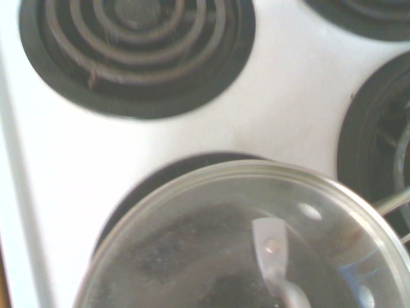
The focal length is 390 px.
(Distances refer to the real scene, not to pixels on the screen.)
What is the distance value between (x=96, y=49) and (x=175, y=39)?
61mm

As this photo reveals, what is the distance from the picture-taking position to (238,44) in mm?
317

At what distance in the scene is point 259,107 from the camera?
12.25 inches

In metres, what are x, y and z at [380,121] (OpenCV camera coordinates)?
(0.141, -0.023, 0.316)

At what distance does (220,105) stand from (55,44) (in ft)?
0.437

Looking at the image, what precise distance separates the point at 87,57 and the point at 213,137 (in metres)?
0.112

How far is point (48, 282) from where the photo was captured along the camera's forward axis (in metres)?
0.260

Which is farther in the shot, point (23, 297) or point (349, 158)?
point (349, 158)

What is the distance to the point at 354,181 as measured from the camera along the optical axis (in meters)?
0.301

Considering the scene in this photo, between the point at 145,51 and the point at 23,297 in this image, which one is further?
the point at 145,51

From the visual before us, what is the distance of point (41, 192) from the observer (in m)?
0.274

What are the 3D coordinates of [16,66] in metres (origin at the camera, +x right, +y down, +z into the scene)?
(-0.139, -0.062, 0.289)

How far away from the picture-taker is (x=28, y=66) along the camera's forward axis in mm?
291

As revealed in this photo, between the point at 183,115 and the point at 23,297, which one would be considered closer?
the point at 23,297

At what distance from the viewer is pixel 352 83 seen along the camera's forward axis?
32.7 centimetres

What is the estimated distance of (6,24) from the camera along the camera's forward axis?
296 mm

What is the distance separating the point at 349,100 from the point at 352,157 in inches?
1.97
